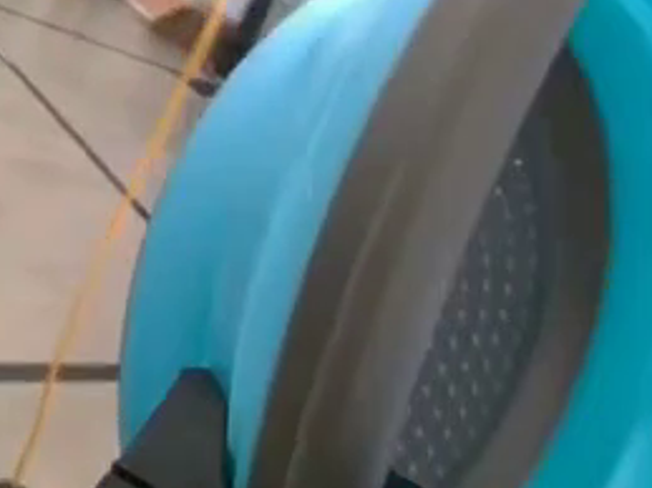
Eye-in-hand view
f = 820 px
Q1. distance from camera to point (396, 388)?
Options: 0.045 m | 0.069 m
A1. 0.069 m

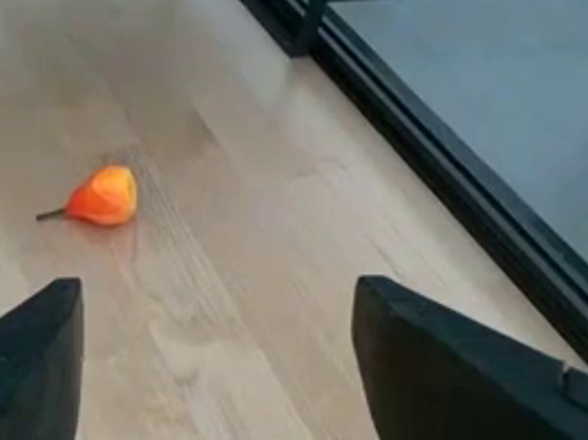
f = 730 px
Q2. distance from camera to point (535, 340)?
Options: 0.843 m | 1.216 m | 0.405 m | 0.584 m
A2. 0.405 m

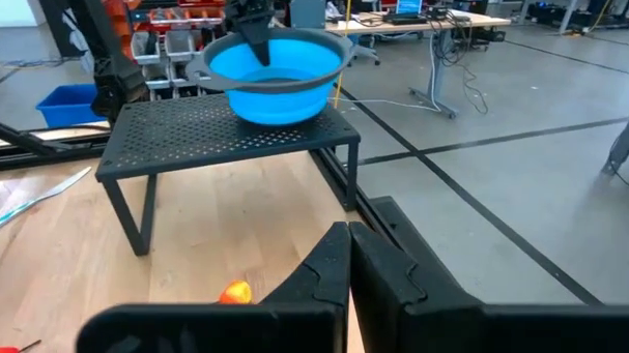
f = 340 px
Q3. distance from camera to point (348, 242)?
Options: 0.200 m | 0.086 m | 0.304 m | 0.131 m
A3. 0.086 m

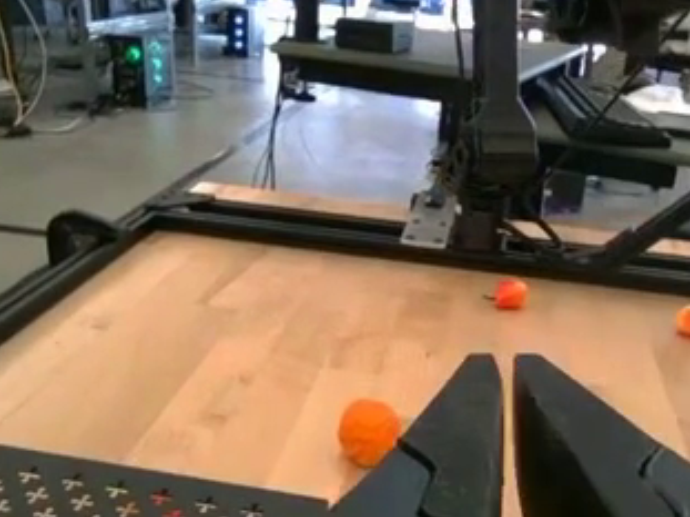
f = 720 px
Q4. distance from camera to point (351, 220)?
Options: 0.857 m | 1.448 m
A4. 0.857 m

